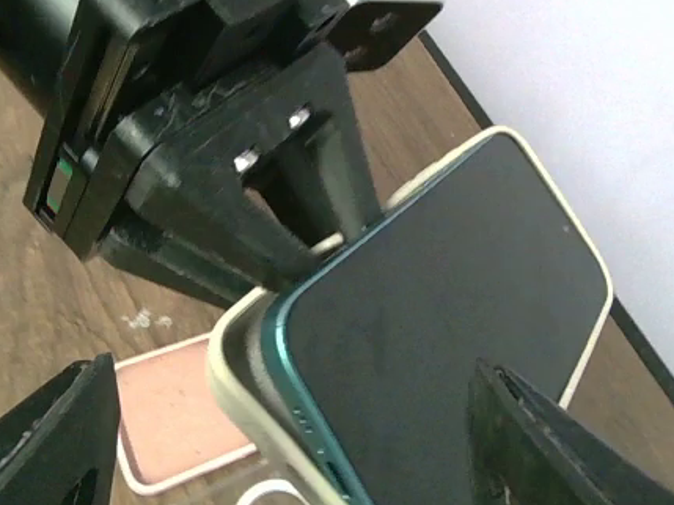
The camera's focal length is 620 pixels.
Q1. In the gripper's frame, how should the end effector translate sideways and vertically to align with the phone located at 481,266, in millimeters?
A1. right by 50 millimetres, down by 23 millimetres

